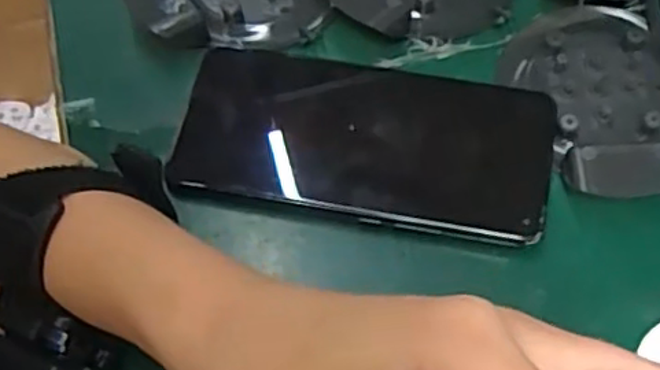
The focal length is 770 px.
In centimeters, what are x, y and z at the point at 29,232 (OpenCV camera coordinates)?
(-9.4, 1.5, 25.1)

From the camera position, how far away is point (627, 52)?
340 mm

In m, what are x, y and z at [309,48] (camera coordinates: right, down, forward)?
(-0.009, -0.062, 0.353)

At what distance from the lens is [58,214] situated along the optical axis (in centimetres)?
24.8

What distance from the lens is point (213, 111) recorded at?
33.2cm

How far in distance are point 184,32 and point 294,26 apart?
1.97 inches

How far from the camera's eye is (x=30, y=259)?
0.26 m

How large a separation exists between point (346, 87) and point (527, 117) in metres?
0.08

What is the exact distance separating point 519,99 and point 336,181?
86 millimetres

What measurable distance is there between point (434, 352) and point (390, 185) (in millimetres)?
161

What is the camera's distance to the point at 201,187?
0.32 m

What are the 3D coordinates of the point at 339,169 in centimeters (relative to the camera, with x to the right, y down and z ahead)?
(0.5, -0.6, 31.9)

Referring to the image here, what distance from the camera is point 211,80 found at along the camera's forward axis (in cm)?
34.1

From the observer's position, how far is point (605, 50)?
34.3 cm

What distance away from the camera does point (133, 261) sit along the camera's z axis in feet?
0.74

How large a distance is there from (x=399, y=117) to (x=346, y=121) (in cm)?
2.3

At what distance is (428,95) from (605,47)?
0.09 meters

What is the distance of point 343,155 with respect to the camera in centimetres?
32.2
